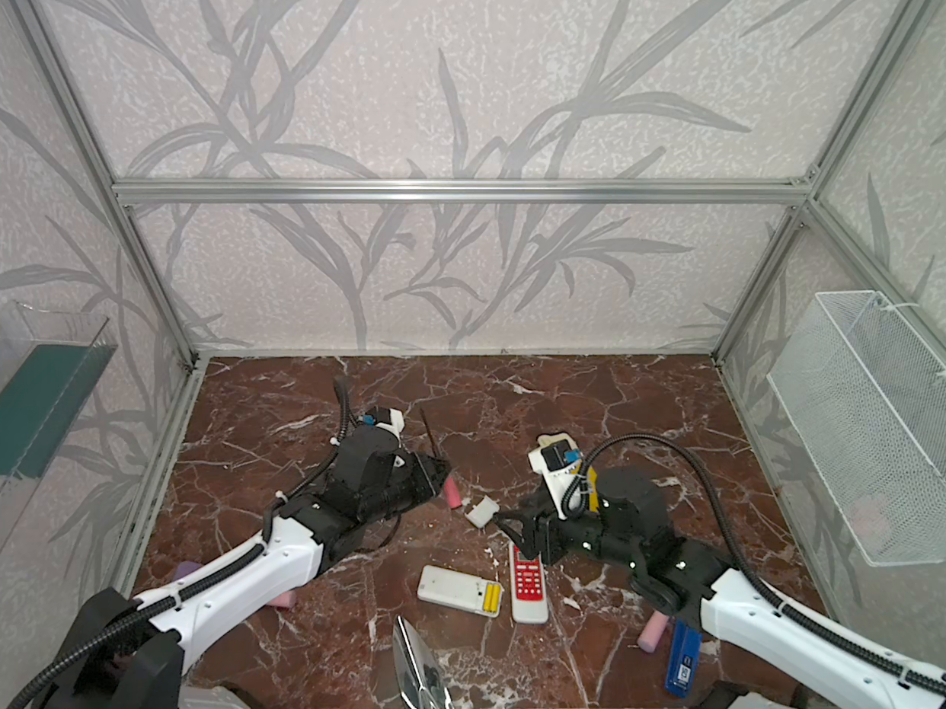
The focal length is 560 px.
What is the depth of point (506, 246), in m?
1.092
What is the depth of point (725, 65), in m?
0.845
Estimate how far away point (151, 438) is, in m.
1.152
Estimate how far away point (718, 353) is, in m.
1.270
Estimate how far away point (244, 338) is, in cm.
126.4
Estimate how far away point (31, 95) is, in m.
0.806
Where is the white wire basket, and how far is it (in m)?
(912, 464), 0.648 m
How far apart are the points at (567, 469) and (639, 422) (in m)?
0.515
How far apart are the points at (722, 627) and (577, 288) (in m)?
0.770
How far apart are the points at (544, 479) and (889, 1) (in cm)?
82.0
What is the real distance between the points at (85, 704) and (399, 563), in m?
0.547
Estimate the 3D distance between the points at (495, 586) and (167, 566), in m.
0.544
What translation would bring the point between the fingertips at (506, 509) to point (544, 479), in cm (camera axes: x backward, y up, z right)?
8.4, 5.4, 3.8
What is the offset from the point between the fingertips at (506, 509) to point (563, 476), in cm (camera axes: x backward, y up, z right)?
8.7, 5.9, 6.0
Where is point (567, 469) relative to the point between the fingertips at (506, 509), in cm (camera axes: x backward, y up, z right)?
9.5, 6.8, 6.3
